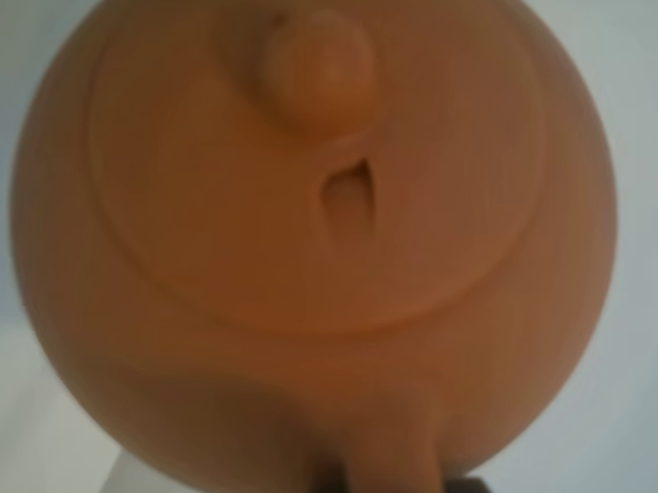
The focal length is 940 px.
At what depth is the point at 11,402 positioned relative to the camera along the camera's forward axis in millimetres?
286

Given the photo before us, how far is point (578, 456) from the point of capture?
388 mm

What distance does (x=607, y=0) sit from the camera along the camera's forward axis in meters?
0.352

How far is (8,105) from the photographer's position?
0.778ft

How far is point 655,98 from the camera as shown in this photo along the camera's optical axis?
35.9 cm

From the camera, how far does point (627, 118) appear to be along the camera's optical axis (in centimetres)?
36.0

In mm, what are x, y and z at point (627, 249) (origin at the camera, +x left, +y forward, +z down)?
(-118, 370, 1)

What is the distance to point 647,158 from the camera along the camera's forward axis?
36.3 cm

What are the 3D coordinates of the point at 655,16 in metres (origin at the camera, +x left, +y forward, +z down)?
(-0.122, 0.353, -0.086)

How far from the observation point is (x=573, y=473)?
1.277 feet

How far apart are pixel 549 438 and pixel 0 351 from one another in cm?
22.5

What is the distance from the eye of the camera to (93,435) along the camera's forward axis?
13.05 inches

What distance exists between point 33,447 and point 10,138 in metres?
0.112

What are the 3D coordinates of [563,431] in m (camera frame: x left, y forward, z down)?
(-0.097, 0.387, 0.077)

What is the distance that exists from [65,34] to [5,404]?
112 millimetres
